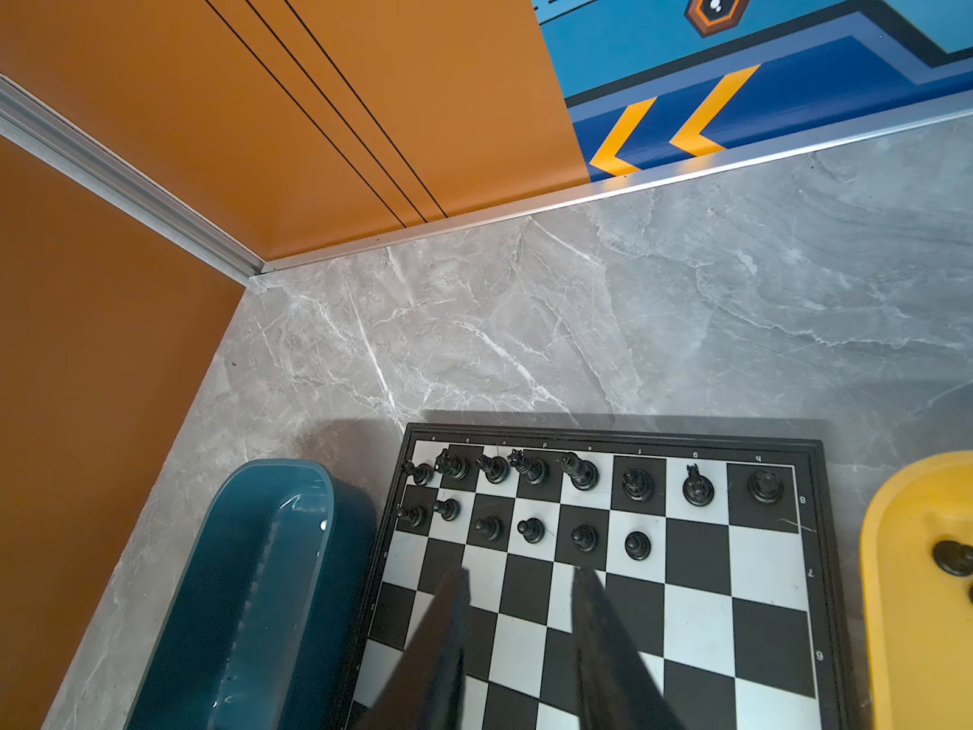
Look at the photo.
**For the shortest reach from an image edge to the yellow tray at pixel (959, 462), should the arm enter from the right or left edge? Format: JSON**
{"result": "right"}

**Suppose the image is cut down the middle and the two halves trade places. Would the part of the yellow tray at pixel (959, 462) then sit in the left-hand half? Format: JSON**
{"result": "yes"}

